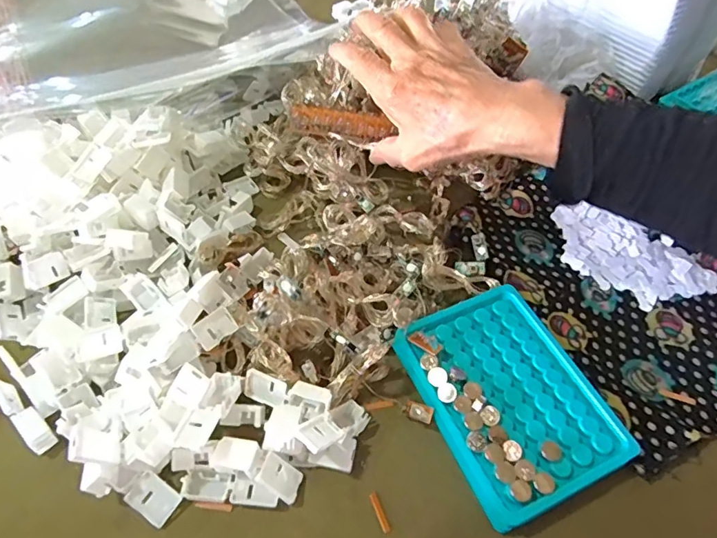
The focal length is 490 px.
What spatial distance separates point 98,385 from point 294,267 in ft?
0.495

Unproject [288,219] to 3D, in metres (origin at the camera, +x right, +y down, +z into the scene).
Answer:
(-0.058, -0.041, 0.413)

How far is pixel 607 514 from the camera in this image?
292 mm

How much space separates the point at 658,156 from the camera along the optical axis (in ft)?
0.927

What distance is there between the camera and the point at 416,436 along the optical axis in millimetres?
313

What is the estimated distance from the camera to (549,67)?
0.476 m

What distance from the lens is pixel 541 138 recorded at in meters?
0.302

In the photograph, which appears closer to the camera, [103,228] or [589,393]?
[589,393]

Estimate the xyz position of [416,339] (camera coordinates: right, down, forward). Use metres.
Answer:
(0.038, 0.046, 0.325)

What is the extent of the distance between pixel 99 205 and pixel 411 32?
0.857 feet

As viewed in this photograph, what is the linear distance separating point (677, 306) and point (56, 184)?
479 mm

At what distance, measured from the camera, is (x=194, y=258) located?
37.6 centimetres

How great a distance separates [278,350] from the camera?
1.035ft

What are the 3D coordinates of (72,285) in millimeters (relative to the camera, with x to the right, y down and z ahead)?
(-205, 12, 354)

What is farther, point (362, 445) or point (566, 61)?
point (566, 61)

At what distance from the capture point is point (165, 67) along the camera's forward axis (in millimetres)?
501

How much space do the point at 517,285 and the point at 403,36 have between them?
0.201 meters

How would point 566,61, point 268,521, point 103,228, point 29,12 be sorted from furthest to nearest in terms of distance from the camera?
1. point 29,12
2. point 566,61
3. point 103,228
4. point 268,521

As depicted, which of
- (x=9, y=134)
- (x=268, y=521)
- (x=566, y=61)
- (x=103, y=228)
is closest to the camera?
(x=268, y=521)

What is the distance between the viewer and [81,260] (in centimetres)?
34.8

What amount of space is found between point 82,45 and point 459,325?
49.1 cm

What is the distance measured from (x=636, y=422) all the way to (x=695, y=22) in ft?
1.285

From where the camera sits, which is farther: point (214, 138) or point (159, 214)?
point (214, 138)
